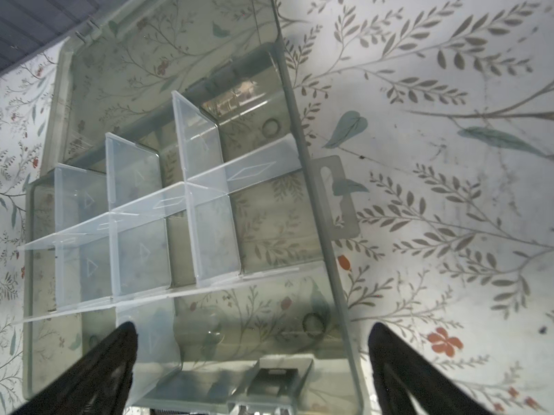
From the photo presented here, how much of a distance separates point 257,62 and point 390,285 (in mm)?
158

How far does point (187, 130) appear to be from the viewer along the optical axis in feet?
0.523

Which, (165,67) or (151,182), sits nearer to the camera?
(151,182)

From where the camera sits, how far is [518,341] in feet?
0.442

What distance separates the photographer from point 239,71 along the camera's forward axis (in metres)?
0.153

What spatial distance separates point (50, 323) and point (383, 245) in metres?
0.386

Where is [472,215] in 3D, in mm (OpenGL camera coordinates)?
(110, -4, -145)

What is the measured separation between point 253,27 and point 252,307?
22.5cm

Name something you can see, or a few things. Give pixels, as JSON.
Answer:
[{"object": "clear dividers", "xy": [199, 212]}]

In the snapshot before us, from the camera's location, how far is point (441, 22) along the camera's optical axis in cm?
15.8

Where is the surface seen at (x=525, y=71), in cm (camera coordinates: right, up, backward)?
(13.7, 7.1, -14.3)

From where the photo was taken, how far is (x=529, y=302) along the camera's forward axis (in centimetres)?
13.5

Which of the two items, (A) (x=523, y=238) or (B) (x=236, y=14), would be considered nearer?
(A) (x=523, y=238)

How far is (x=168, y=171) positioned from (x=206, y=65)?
0.104 meters

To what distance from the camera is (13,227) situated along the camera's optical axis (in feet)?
1.049

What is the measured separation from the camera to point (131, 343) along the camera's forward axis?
0.266 feet

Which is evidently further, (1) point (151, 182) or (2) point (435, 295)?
(1) point (151, 182)

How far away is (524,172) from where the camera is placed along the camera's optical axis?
14.0 cm
